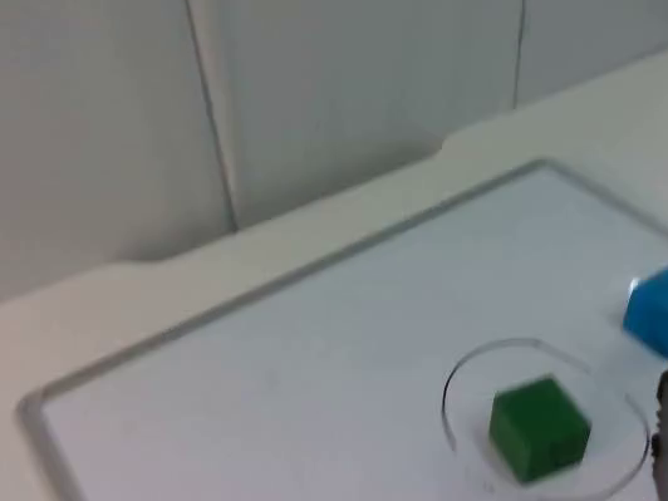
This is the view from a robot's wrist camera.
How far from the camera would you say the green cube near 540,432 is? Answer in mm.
522 mm.
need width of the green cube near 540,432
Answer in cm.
6.8 cm.
